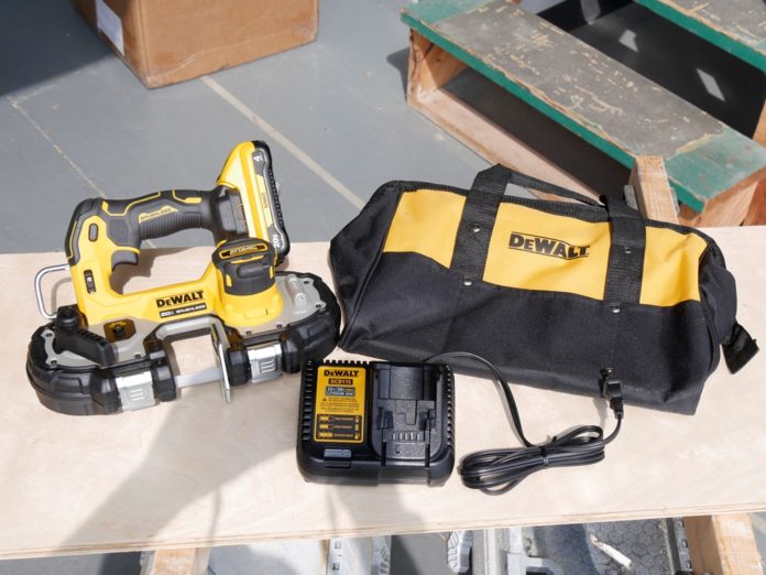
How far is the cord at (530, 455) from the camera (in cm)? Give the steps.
Opposite edges: (425, 360), (620, 428)
Actual size ≈ 22.2 cm
Size in the image = √((620 - 425)² + (428 - 360)²) = 207 px
Focal length ≈ 1150 px
Depth = focal length · actual size / size in the image = 1150 · 22.2 / 207 = 123.3 cm
